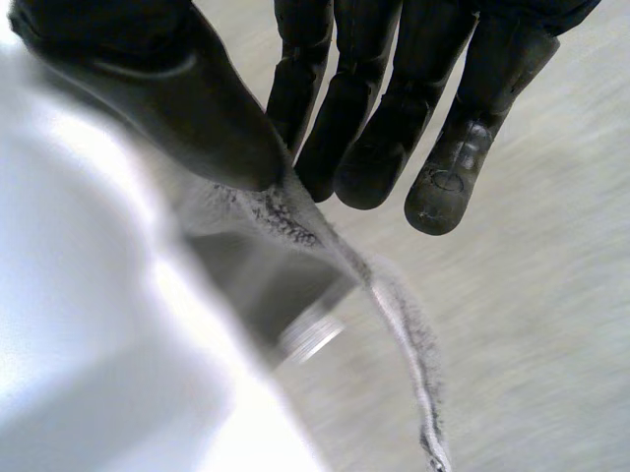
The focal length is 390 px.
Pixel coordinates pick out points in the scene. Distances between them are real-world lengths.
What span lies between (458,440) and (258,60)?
0.69 m

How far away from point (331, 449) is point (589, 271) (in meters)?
0.48

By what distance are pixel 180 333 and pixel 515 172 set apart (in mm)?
523

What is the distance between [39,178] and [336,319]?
467mm

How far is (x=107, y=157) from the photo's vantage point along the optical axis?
60.9cm

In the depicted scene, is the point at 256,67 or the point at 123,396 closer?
the point at 123,396

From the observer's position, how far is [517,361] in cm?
55.6

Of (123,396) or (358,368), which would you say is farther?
(358,368)

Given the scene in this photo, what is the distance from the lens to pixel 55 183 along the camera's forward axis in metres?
0.51

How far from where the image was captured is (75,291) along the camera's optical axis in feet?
1.49

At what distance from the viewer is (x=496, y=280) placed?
0.56 metres

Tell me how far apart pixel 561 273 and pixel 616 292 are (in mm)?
69

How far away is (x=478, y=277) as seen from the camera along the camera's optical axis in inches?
22.37

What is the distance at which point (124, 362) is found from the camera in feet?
1.49

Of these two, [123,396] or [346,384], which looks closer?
[123,396]

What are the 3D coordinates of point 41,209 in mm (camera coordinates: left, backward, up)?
(333, -475, 28)

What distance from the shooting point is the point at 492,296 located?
1.848 feet

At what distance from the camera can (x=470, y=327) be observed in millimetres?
574

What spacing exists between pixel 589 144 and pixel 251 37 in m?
0.55

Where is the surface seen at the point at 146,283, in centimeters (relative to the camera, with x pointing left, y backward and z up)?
(22.9, -53.6, -7.1)

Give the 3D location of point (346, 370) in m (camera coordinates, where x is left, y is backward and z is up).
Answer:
(-0.057, -0.636, -0.226)
